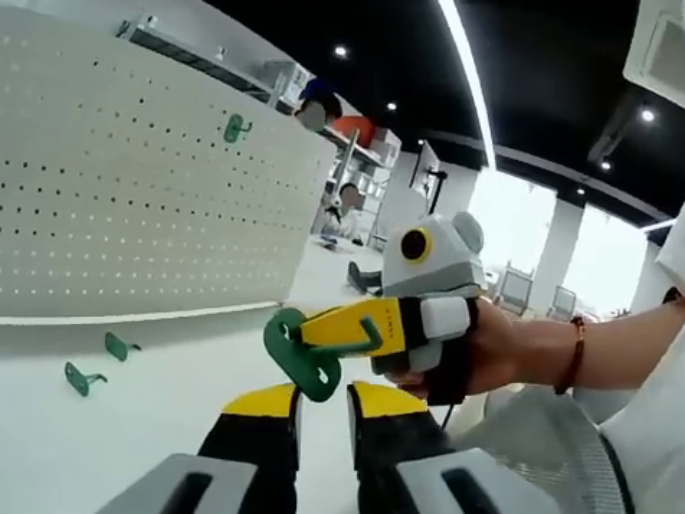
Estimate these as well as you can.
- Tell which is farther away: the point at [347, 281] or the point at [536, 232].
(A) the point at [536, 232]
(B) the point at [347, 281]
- A
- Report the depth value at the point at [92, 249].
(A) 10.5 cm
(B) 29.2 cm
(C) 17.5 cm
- B
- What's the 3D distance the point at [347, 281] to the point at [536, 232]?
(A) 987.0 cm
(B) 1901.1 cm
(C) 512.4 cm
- C
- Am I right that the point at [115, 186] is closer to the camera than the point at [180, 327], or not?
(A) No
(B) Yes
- B
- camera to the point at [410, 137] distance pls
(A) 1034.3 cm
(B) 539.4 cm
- B
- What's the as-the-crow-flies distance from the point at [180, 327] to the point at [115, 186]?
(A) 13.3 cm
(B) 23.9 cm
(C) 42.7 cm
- B
